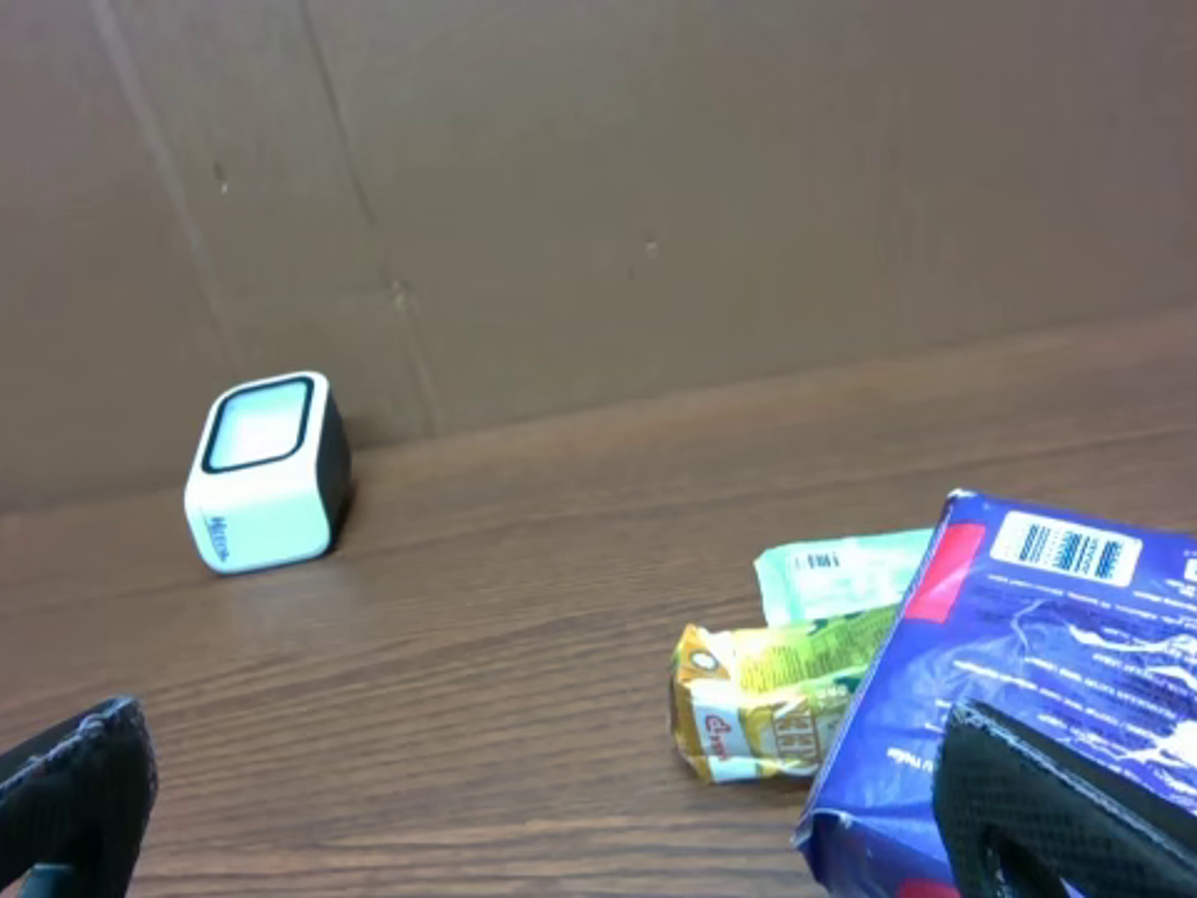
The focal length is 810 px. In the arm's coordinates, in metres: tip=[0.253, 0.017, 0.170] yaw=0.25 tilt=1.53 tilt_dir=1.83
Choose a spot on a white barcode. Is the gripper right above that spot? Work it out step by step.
White barcode: pixel (1063, 547)
Going straight down, the gripper lands: below the picture
Error right in the picture ≈ 0.126 m
Error up in the picture ≈ 0.114 m
Picture right, in the arm's axes = (cos(yaw), sin(yaw)) = (cos(0.25), sin(0.25)) = (0.969, 0.247)
Picture up, in the arm's axes = (-sin(yaw), cos(yaw)) = (-0.247, 0.969)
Move = error right × picture right + error up × picture up = 0.126 × (0.969, 0.247) + 0.114 × (-0.247, 0.969) = (0.094, 0.142) m
Goal = tip + move = (0.253, 0.017) + (0.094, 0.142) = (0.347, 0.159) m
Distance to move = √(0.094² + 0.142²) = 0.170 m
Lined up (within 0.02 m)? 0.170 ≥ 0.02, so no
